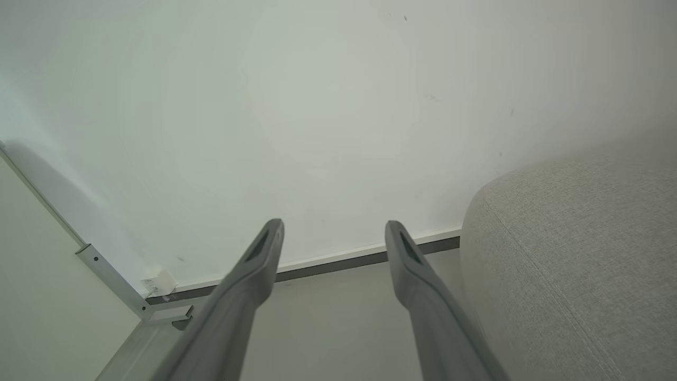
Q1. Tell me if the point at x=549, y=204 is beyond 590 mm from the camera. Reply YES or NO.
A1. NO.

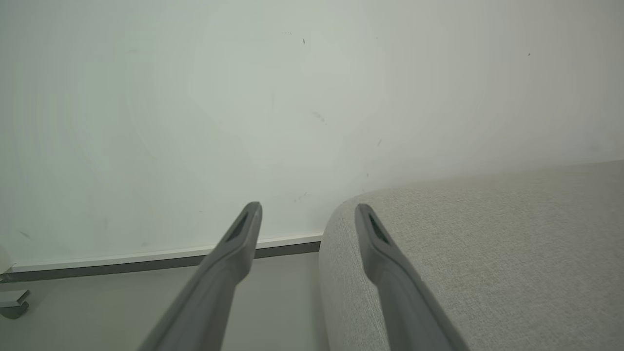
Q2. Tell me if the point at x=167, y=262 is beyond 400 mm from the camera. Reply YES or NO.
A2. YES.

